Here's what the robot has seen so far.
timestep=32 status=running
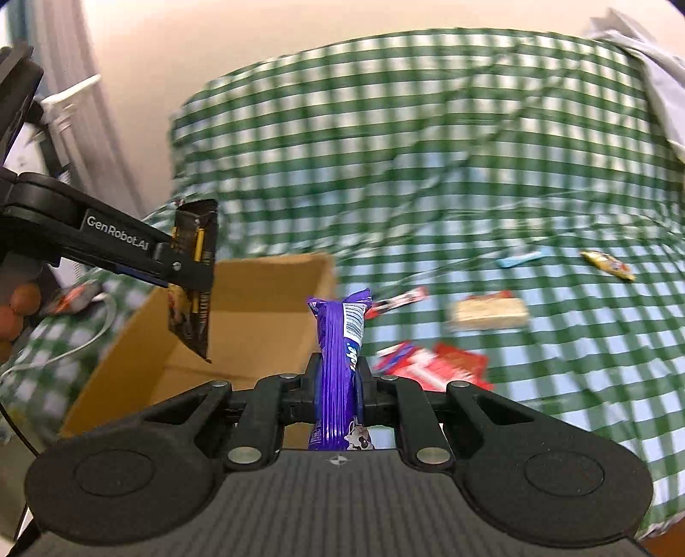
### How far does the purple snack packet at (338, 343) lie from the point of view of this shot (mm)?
roughly 129 millimetres

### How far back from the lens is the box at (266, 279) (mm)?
roughly 463 millimetres

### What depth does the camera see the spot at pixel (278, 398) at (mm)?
roughly 82 millimetres

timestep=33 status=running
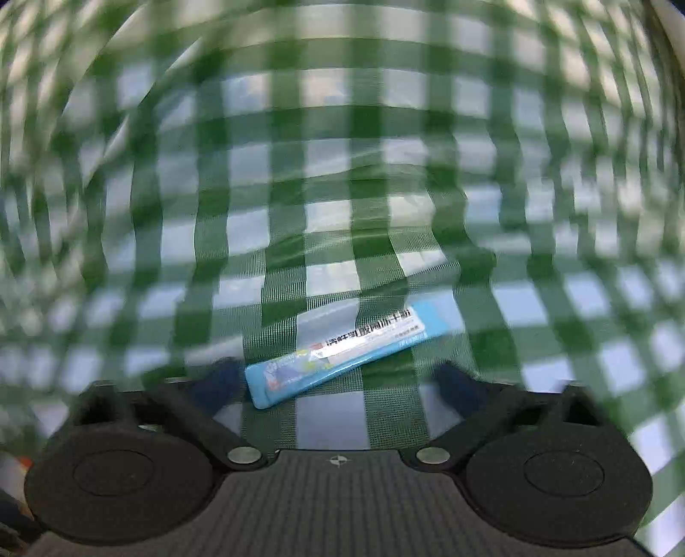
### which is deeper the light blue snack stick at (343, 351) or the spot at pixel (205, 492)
the light blue snack stick at (343, 351)

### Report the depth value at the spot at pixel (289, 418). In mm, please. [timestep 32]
roughly 88 millimetres

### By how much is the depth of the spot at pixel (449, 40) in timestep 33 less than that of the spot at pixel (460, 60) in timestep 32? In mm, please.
312 millimetres

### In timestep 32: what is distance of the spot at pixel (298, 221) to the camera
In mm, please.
roughly 716 millimetres

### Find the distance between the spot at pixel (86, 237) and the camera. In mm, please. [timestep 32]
roughly 100 millimetres

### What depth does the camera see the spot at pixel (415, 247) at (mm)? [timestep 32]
roughly 610 millimetres

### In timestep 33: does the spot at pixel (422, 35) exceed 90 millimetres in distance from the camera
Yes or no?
yes

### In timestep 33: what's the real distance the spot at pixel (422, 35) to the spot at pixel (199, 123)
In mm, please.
roughly 186 millimetres

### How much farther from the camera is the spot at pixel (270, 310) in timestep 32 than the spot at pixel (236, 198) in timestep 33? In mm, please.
274 millimetres

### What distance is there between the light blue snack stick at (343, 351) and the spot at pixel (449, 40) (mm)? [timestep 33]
roughly 245 millimetres

